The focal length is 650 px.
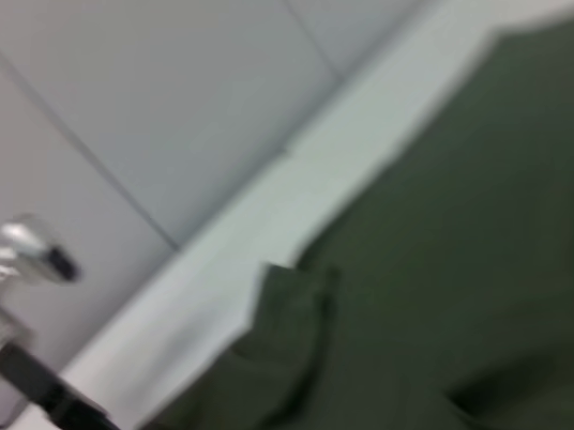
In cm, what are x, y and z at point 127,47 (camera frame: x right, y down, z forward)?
(-22.2, -23.5, 91.1)

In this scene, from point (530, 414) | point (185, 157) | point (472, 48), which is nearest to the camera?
point (530, 414)

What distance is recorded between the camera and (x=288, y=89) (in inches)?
40.61

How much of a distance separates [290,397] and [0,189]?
549mm

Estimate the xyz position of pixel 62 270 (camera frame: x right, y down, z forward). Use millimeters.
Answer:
(-194, 48, 567)

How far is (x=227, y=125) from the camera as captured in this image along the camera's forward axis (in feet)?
3.235

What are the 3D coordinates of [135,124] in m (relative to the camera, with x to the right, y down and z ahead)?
(-0.215, -0.128, 0.922)

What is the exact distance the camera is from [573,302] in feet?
1.251

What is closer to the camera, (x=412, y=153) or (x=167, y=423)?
(x=167, y=423)

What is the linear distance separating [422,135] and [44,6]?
1.720 ft

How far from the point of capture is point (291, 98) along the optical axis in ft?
3.395

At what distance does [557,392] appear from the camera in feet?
1.119

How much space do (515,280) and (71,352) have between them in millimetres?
665

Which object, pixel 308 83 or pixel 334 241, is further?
pixel 308 83

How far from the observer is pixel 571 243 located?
421 millimetres

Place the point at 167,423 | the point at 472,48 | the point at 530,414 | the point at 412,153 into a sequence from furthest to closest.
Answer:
the point at 472,48
the point at 412,153
the point at 167,423
the point at 530,414

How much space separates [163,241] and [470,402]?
646mm

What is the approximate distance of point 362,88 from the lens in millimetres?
1007

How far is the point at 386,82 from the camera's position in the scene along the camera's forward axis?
0.951 metres

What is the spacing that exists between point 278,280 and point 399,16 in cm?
66.4

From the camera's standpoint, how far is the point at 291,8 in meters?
1.022

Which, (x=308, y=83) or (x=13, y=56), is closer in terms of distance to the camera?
(x=13, y=56)

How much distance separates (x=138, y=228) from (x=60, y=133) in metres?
0.168
